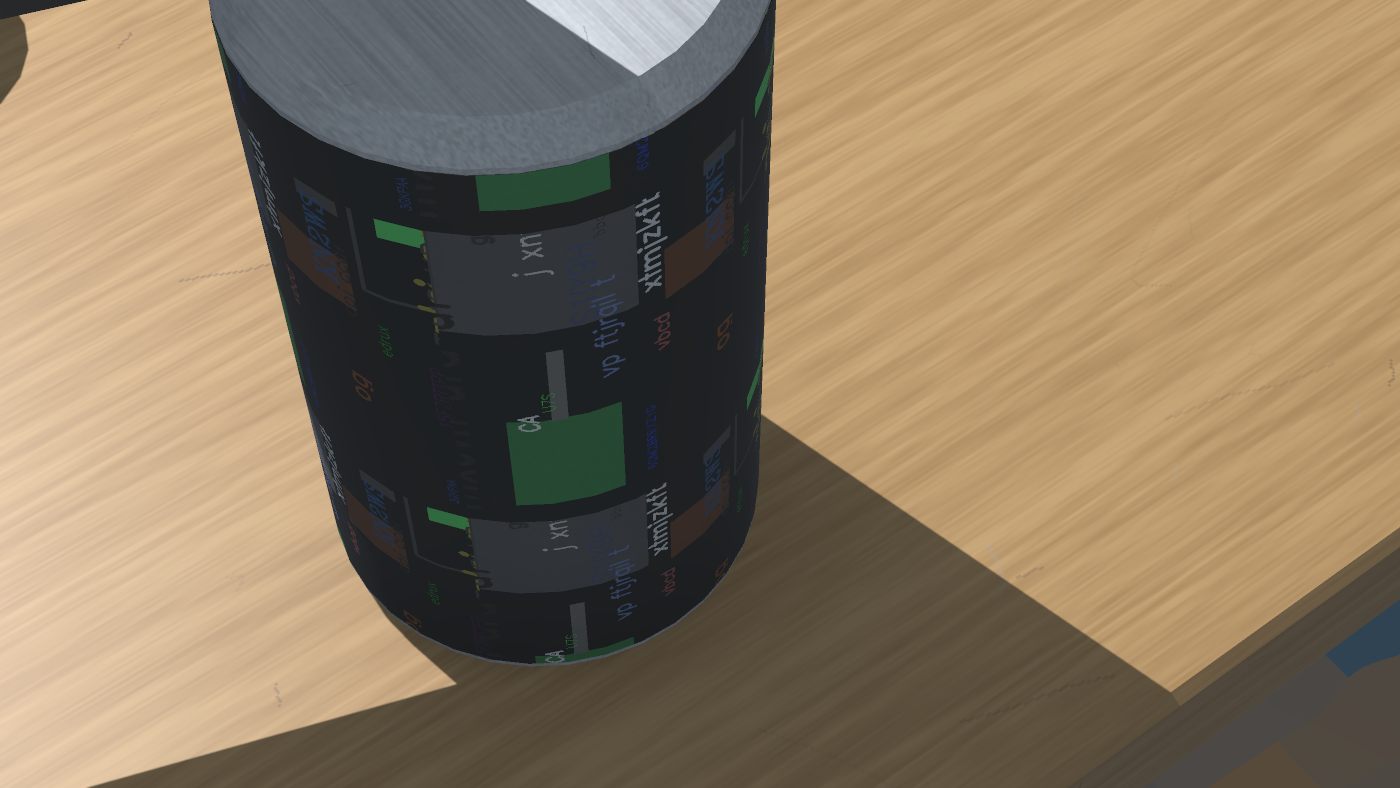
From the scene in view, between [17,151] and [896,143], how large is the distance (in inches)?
6.04

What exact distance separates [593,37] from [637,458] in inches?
2.70

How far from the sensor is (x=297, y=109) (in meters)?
0.26

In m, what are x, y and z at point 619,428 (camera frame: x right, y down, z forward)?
(-0.010, 0.004, 0.300)

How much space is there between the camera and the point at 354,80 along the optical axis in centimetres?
25.5

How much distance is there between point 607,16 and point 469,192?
0.083ft

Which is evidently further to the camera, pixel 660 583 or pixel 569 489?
pixel 660 583

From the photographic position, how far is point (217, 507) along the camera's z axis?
0.37 meters

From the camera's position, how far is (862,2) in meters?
0.43

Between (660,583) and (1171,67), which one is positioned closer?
(660,583)

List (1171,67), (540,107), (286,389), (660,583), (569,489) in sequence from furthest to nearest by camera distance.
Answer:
(1171,67) → (286,389) → (660,583) → (569,489) → (540,107)

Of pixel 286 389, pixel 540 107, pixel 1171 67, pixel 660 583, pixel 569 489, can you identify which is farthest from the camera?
pixel 1171 67

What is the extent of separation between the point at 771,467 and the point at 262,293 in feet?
0.30

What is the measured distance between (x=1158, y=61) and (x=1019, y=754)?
14.1cm

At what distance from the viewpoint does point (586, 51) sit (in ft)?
0.84

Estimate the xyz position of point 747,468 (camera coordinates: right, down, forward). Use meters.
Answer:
(0.007, 0.011, 0.342)

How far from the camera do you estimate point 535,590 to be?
328 mm

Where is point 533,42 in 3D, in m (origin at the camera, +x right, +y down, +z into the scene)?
(-0.018, -0.039, 0.258)

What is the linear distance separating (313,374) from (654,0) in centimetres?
7.8

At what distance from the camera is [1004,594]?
35.8 cm

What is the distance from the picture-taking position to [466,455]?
0.986ft

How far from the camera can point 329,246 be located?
27.4 centimetres
